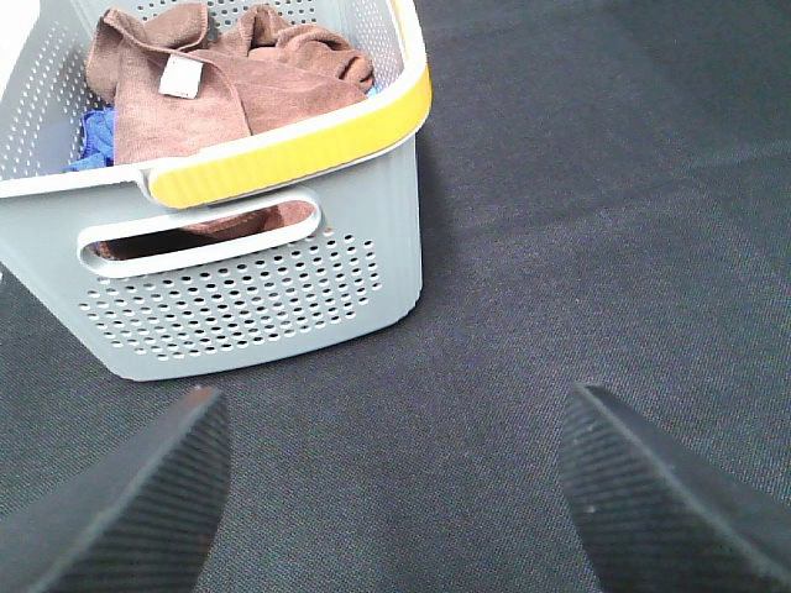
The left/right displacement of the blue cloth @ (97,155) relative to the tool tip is 22 cm left.
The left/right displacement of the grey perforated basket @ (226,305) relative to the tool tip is 9 cm left.
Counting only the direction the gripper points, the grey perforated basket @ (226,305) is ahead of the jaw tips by 23 cm.
